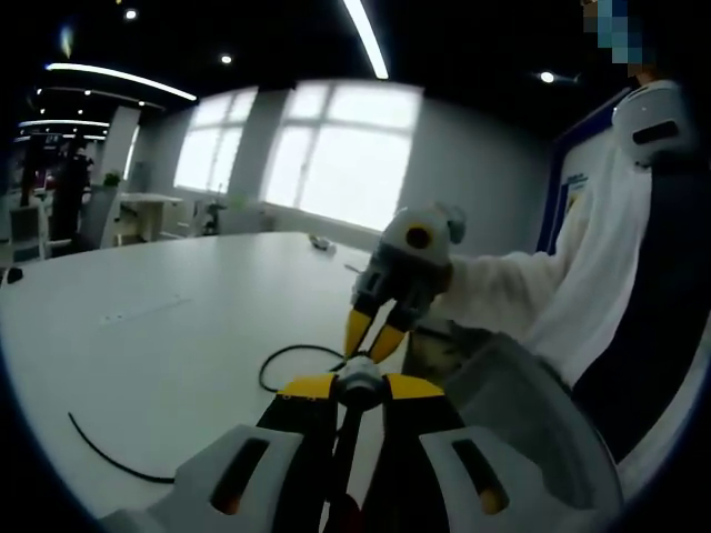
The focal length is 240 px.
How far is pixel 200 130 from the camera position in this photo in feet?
8.986

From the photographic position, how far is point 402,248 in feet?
0.810

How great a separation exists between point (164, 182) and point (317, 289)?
14.570ft

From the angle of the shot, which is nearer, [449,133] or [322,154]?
[449,133]

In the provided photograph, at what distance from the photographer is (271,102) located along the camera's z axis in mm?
2415

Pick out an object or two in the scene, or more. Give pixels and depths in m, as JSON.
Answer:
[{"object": "gland", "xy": [359, 376], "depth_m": 0.096}]

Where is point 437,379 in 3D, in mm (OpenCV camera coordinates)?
(618, 877, 1633)

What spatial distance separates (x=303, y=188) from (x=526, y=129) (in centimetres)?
268.1

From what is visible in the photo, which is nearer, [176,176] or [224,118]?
[224,118]

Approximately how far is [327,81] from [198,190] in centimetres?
247.0

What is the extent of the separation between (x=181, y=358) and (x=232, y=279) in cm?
44.8

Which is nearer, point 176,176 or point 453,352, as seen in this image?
point 453,352

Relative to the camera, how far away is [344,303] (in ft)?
2.675

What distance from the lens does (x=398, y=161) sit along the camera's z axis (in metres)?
2.265

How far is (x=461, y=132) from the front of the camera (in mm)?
1997

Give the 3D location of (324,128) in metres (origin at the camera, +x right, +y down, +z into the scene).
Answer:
(-0.392, -1.625, 2.375)

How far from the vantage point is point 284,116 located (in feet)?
8.016

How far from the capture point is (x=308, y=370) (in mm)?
432
